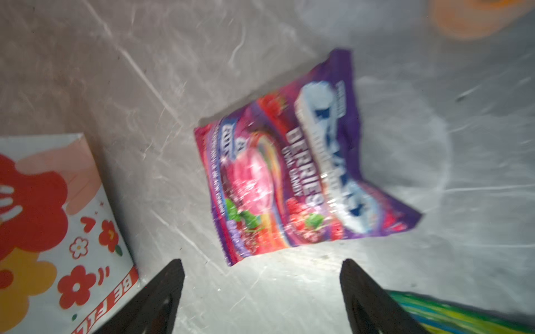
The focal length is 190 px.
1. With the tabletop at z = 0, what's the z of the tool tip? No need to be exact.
I'd estimate 90 mm.
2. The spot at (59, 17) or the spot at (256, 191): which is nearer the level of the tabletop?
It's the spot at (59, 17).
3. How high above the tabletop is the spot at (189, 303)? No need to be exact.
Its height is 0 mm.
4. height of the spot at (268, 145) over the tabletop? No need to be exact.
It's 28 mm up.
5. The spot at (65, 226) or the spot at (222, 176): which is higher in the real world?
The spot at (65, 226) is higher.
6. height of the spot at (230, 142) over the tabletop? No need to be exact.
Its height is 25 mm.
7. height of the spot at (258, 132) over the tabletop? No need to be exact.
Its height is 27 mm.
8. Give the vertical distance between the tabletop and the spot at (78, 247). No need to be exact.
Its height is 64 mm.
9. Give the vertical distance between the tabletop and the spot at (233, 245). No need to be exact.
It's 21 mm up.
